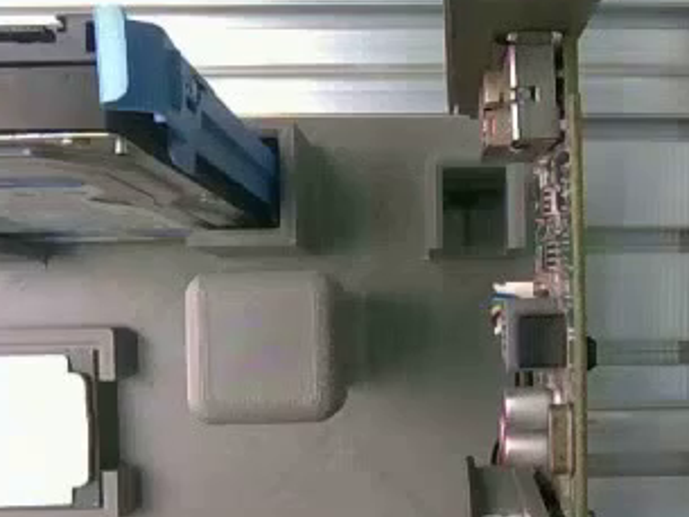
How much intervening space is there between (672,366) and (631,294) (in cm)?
3.0

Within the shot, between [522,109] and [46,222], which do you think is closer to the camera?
[522,109]

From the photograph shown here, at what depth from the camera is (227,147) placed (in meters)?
0.23

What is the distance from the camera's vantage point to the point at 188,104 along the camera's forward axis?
0.19 metres

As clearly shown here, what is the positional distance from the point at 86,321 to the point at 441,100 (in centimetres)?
14.4

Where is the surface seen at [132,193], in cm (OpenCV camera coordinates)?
(-4.9, -1.5, 22.0)

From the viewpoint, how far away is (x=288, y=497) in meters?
0.31

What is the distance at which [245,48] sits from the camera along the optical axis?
0.33 metres

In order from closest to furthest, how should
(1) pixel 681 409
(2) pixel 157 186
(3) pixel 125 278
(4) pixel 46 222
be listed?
1. (2) pixel 157 186
2. (4) pixel 46 222
3. (1) pixel 681 409
4. (3) pixel 125 278

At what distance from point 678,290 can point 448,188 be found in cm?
9.3

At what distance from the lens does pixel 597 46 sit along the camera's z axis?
31.2 centimetres

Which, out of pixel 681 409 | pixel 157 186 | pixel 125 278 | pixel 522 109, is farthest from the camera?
pixel 125 278

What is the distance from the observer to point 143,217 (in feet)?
0.86

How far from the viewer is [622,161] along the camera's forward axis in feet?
1.01

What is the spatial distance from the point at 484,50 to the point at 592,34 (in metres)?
0.19

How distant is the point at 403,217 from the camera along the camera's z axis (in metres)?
0.31

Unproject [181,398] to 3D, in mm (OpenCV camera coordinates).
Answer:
(-55, 49, 315)

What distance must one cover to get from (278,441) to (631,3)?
197mm

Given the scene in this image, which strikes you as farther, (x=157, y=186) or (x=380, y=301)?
(x=380, y=301)

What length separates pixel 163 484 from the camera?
0.31 meters

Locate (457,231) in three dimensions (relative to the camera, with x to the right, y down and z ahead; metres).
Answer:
(0.037, -0.009, 0.290)

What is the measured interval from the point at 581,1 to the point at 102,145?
0.311ft
